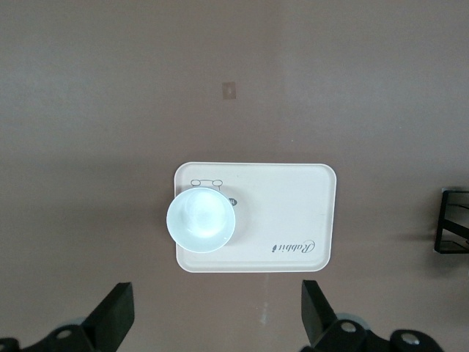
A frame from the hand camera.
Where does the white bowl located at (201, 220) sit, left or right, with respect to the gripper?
left

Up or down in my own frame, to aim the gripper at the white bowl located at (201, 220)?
down

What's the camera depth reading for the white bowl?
53.6cm

